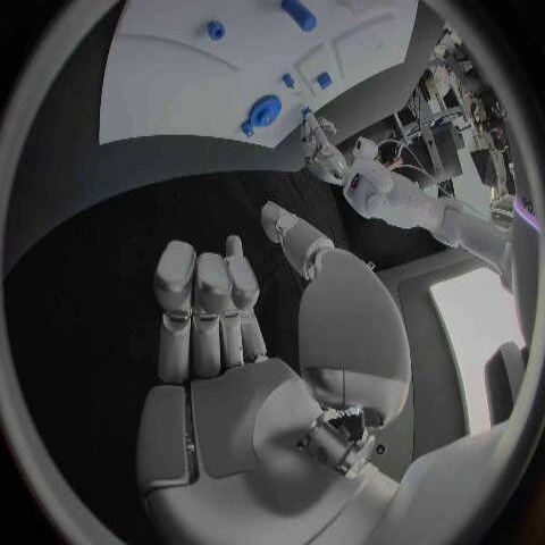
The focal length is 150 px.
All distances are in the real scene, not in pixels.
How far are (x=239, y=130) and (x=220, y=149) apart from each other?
0.058 metres

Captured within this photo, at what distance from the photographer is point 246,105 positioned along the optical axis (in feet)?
0.623

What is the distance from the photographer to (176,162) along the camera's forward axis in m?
0.228

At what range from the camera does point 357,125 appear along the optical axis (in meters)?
0.455

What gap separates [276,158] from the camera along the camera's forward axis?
0.489m

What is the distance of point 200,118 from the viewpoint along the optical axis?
16.8 centimetres

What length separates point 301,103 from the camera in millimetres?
241

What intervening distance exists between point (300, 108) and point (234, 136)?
0.500 feet

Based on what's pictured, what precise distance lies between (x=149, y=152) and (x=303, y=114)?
319 millimetres

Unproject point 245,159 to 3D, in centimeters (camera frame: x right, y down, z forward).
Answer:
(-6.3, -25.5, 38.5)

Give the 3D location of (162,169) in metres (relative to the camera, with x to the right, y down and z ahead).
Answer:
(-0.193, -0.151, 0.218)

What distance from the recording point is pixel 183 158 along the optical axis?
0.230 m

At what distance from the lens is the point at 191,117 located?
156 millimetres

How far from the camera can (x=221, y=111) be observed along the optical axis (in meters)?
0.179

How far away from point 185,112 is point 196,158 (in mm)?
118

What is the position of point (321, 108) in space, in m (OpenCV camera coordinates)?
(0.135, -0.330, 0.287)
